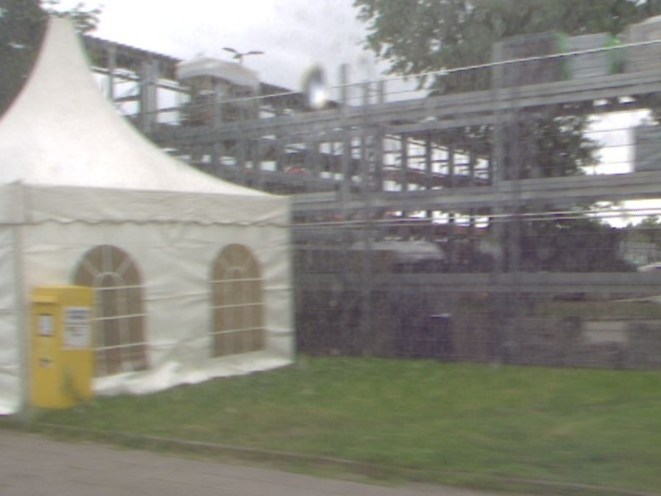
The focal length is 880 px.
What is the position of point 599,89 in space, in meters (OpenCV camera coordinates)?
(3.59, -2.02, 11.37)

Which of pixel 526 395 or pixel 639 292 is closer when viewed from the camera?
pixel 526 395

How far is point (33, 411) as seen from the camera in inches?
369

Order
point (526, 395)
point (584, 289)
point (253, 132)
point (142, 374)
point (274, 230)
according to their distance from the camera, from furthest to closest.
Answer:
point (253, 132)
point (274, 230)
point (584, 289)
point (142, 374)
point (526, 395)

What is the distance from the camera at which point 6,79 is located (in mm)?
15881

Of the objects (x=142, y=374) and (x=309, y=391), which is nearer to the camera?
(x=309, y=391)

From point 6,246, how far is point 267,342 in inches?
150

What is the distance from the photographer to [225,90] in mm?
17374

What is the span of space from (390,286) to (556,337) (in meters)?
2.76

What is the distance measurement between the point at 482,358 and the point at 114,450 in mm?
5955

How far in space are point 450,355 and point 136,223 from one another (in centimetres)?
484

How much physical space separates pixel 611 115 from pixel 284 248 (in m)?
4.83

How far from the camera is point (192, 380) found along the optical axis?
11.3 m

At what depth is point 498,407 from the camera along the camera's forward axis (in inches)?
337

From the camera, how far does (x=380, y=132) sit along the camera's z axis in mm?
15039

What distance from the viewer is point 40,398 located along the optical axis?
953cm

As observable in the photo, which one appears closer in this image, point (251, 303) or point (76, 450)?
point (76, 450)

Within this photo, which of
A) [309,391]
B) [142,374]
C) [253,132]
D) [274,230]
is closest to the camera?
[309,391]

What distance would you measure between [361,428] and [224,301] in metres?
6.08

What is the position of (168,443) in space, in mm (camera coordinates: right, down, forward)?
(-1385, 1654, 7941)

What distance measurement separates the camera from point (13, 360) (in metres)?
9.73

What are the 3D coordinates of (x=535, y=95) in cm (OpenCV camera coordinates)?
(284, -203, 1195)

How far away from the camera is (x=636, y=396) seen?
854cm
